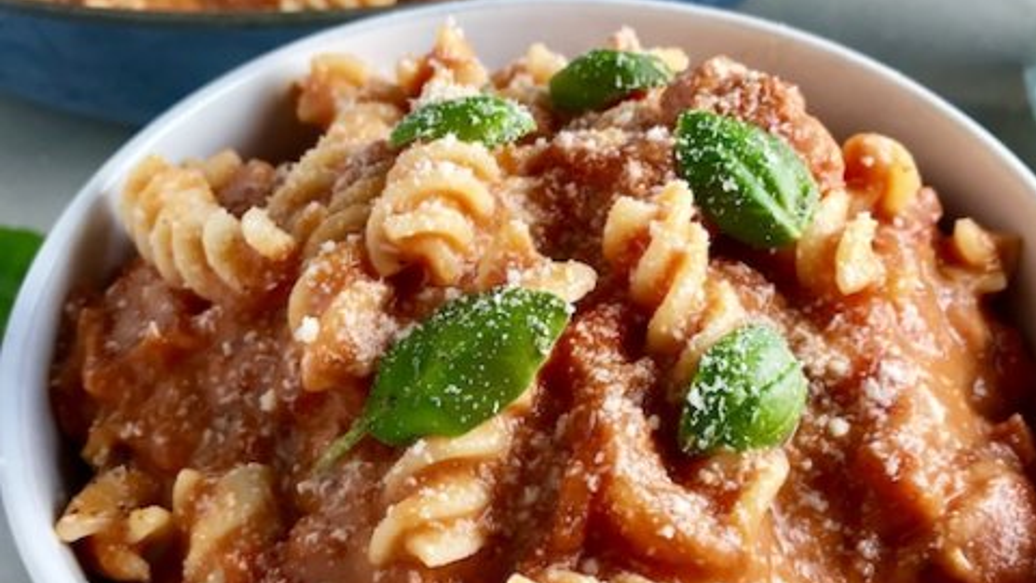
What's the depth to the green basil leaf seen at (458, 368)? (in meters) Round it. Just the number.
0.31

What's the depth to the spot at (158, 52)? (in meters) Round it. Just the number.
0.45

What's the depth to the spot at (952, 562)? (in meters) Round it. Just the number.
0.32

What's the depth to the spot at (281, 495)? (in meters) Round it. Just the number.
0.33

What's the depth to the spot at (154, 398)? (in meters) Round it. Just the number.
0.34

